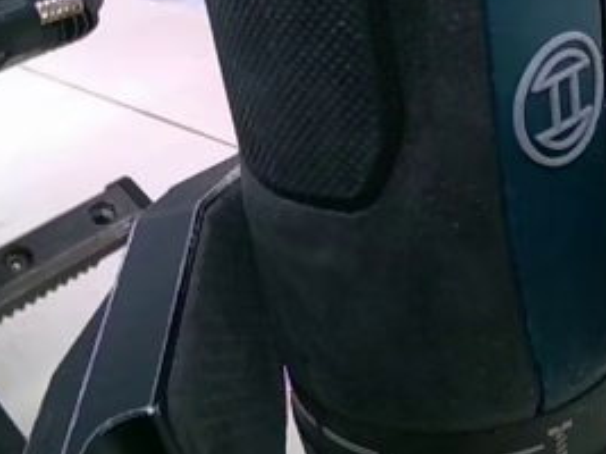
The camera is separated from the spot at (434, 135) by 2.6 inches.
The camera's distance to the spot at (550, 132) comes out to 2.7 inches.
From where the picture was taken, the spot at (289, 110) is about 2.8 inches away.
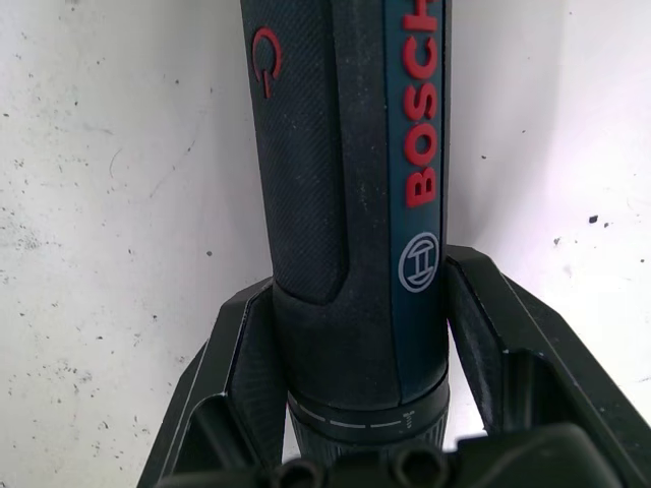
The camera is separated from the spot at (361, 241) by 2.7 inches.
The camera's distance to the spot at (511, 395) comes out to 2.5 inches.
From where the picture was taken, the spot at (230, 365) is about 2.6 inches away.
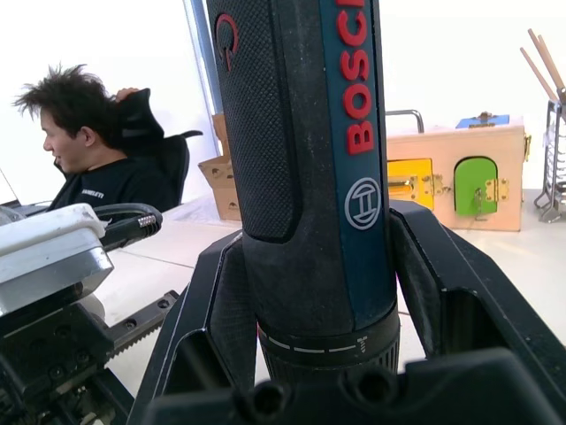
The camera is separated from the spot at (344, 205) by 2.7 inches.
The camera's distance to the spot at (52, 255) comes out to 4.0 inches.
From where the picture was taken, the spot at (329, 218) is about 2.7 inches away.
